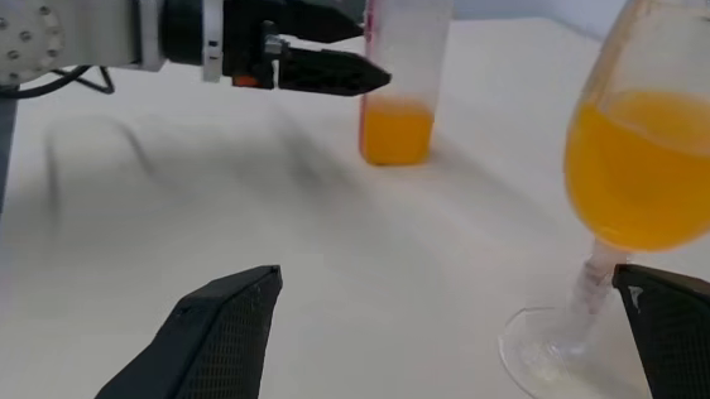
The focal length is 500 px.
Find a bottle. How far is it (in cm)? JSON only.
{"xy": [408, 15], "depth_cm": 32.7}
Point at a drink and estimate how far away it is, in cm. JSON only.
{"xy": [655, 173], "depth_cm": 17.0}
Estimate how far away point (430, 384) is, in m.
0.237
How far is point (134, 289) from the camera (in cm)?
26.3
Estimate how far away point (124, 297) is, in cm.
25.8
